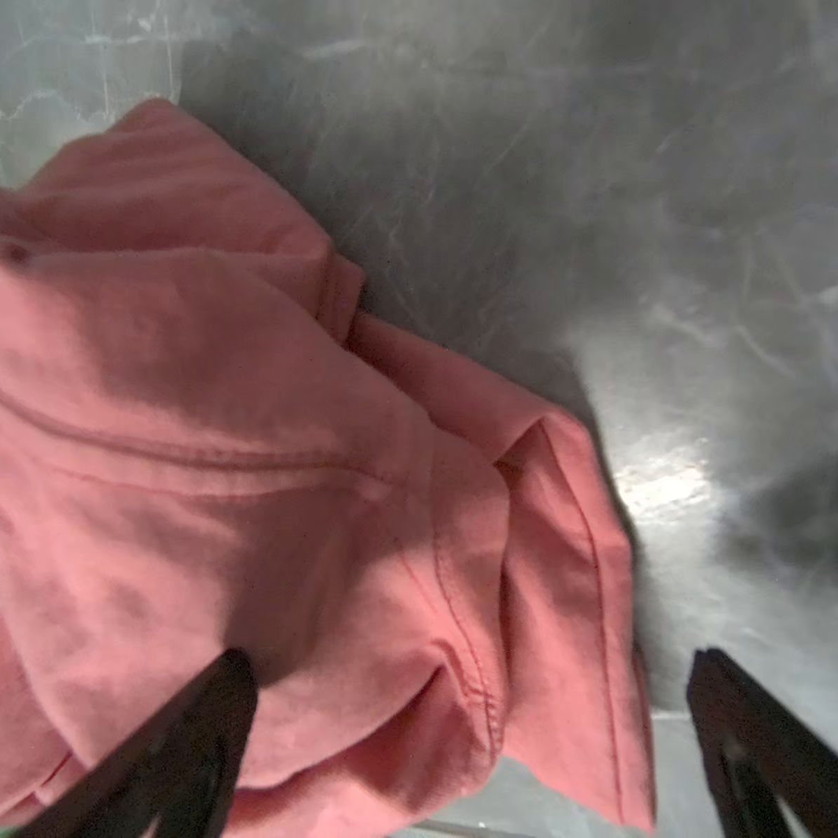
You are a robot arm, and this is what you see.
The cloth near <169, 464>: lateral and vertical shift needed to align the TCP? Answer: left: 0.054 m, up: 0.039 m
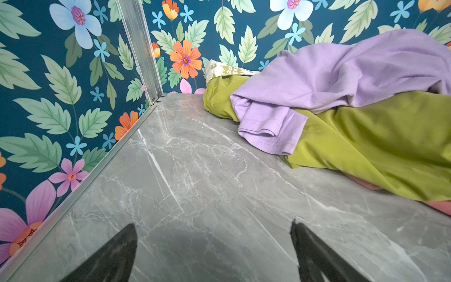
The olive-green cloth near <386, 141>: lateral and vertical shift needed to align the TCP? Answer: right: 0.205 m, up: 0.005 m
